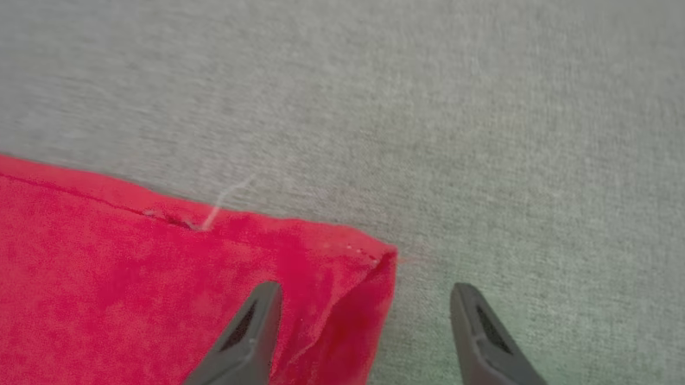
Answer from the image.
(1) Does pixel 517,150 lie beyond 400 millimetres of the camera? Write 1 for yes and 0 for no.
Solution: 0
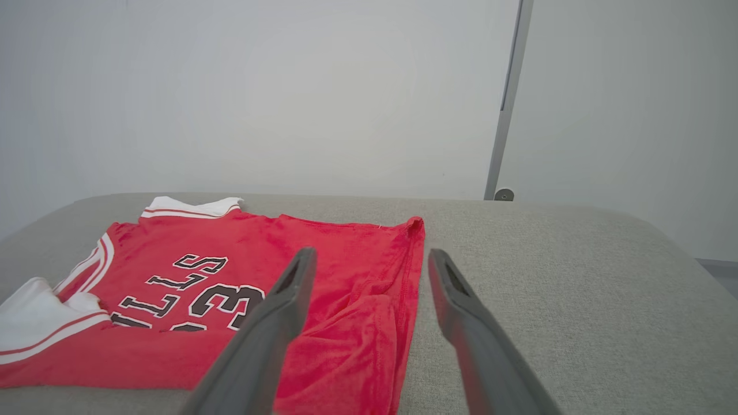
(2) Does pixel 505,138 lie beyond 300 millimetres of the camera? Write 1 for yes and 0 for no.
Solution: 1
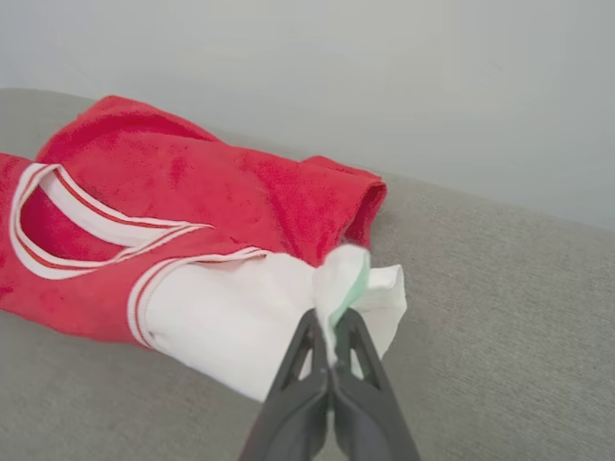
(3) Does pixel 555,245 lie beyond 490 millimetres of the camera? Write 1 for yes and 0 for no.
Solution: 0
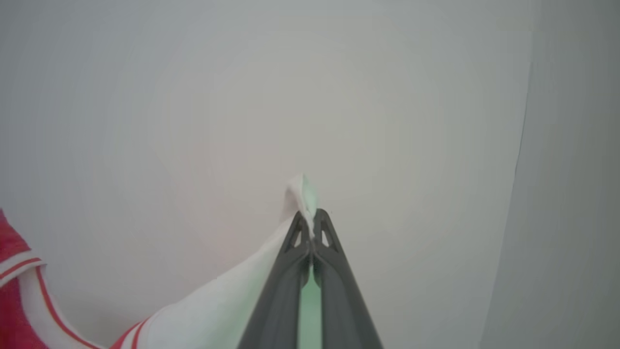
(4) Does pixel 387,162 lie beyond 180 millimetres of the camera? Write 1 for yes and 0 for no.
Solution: 1
